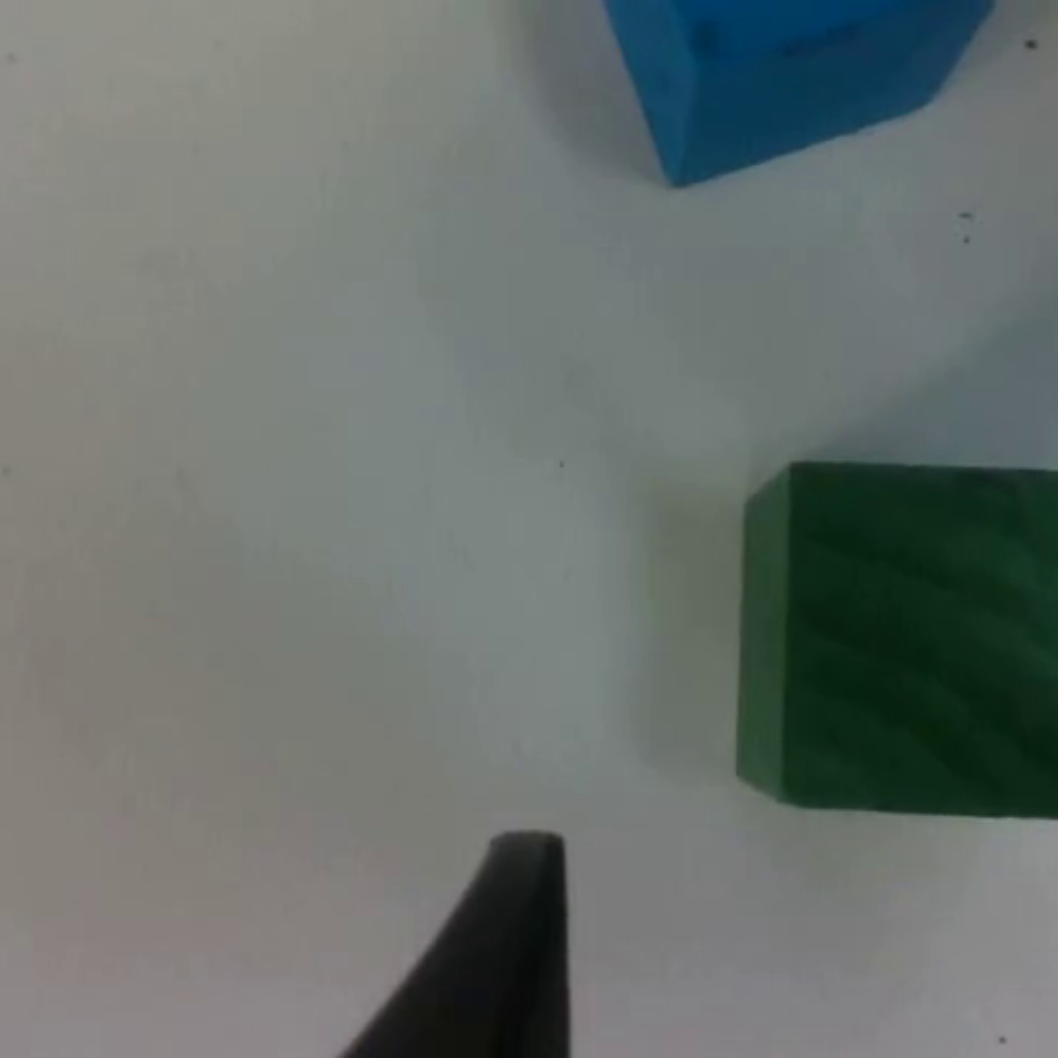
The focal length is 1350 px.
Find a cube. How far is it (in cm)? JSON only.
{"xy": [942, 640], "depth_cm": 19.2}
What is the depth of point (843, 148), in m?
0.25
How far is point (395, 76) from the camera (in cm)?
25.1
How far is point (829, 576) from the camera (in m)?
0.19
